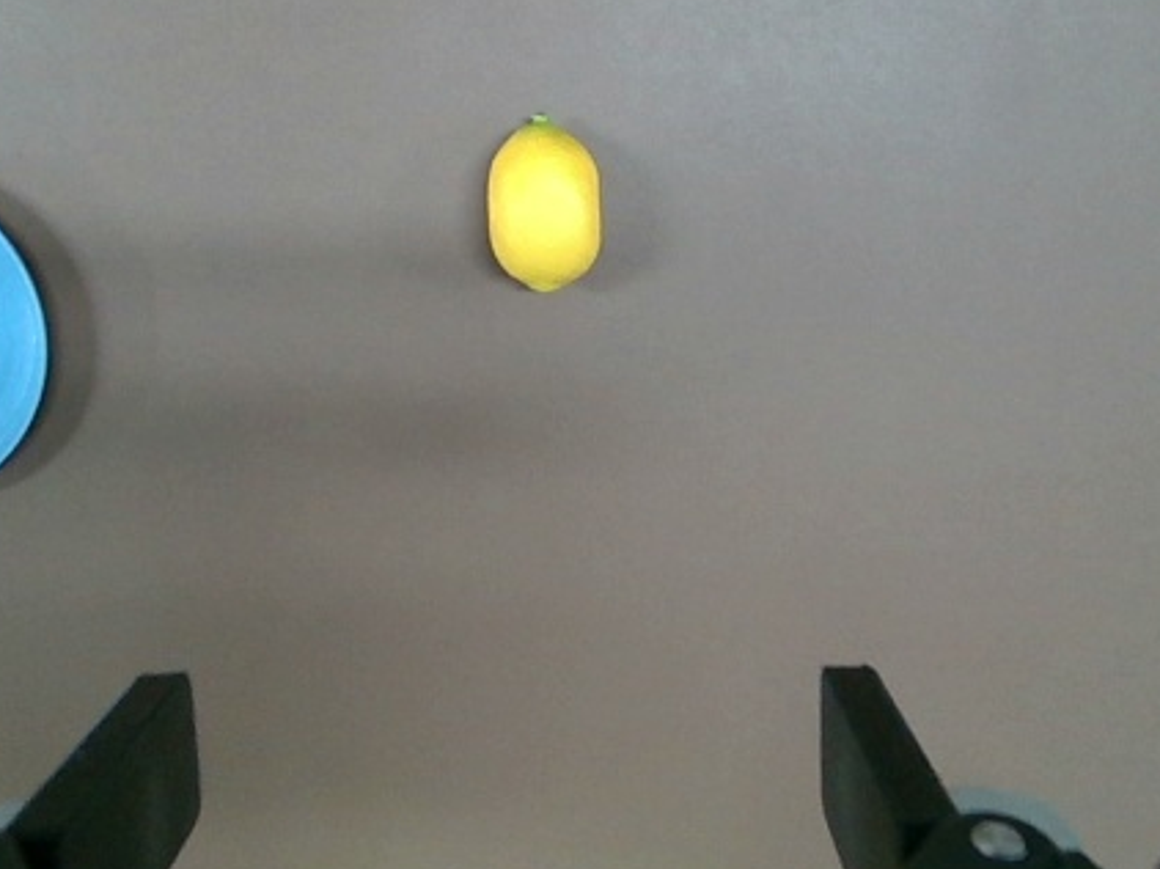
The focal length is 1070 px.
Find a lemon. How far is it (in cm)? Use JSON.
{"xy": [540, 174], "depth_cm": 54.2}
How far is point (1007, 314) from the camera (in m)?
0.60
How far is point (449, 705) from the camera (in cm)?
65.3
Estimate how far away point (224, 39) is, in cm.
58.8
